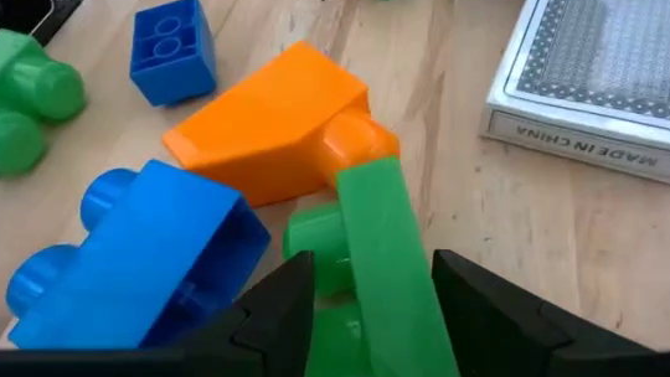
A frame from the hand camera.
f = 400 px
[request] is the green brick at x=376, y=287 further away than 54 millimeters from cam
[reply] Yes
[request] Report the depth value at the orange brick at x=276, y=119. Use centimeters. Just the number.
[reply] 12.7
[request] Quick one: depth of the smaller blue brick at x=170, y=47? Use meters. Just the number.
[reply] 0.172
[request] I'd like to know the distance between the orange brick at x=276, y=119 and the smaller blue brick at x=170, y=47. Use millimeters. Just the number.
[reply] 78
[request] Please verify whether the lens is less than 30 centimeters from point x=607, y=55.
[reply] Yes
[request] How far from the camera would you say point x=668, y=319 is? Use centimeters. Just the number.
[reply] 10.6
